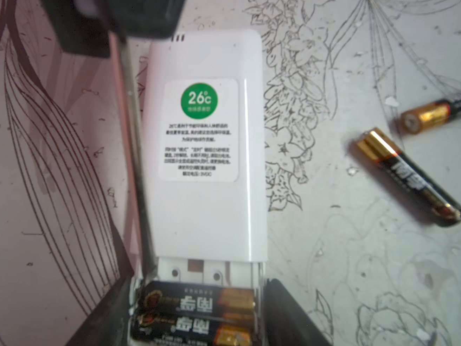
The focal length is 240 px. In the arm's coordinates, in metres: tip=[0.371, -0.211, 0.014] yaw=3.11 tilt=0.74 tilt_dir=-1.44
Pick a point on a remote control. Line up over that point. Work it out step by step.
Remote control: at (202, 215)
Spot straight below the gripper: (195, 295)
Gap right in the picture ≈ 0.004 m
Gap up in the picture ≈ 0.028 m
Picture right, in the arm's axes = (cos(yaw), sin(yaw)) = (cos(3.11), sin(3.11)) = (-1.000, 0.032)
Picture up, in the arm's axes = (-sin(yaw), cos(yaw)) = (-0.032, -1.000)
Move = gap right · picture right + gap up · picture up = 0.004 · (-1.000, 0.032) + 0.028 · (-0.032, -1.000) = (-0.005, -0.028) m
New position = tip + move = (0.371, -0.211) + (-0.005, -0.028) = (0.366, -0.239) m
Distance to move = √((-0.005)² + (-0.028)²) = 0.028 m
Already lined up (within 0.02 m)? 0.028 ≥ 0.02, so no
